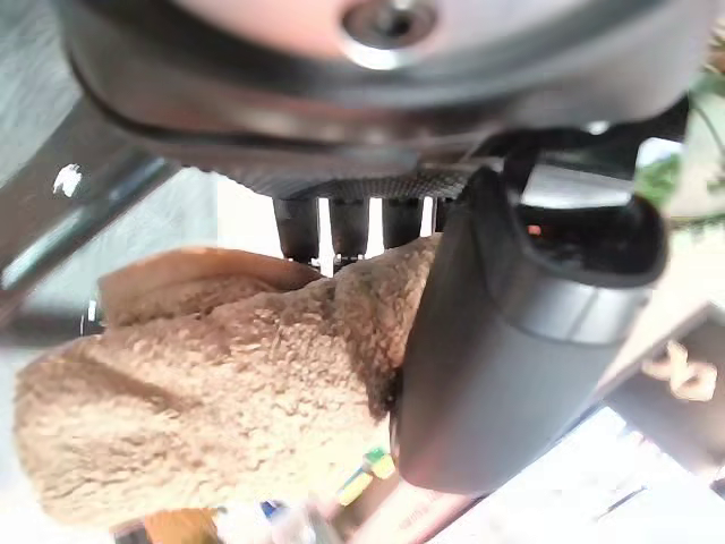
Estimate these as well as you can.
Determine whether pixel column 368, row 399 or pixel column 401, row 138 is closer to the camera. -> pixel column 401, row 138
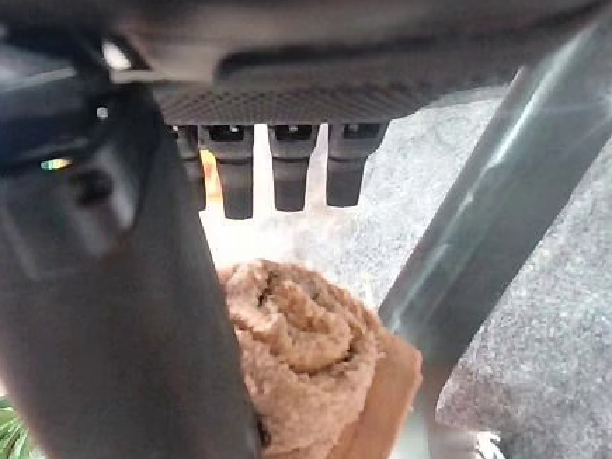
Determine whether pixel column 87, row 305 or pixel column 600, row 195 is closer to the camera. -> pixel column 87, row 305
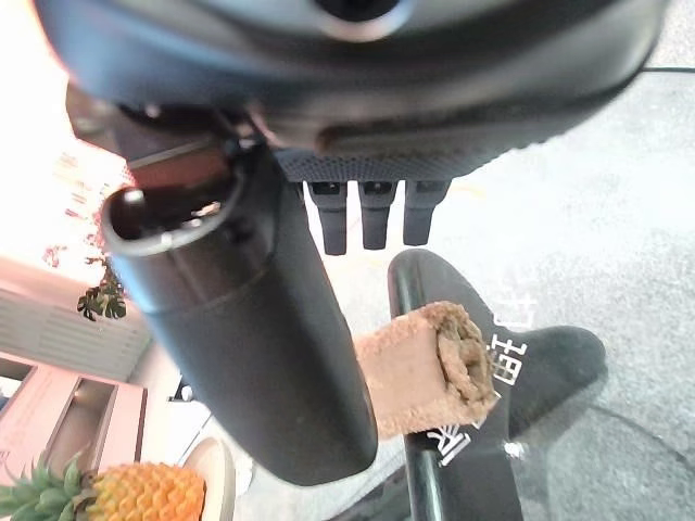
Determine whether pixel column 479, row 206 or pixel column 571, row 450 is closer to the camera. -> pixel column 571, row 450
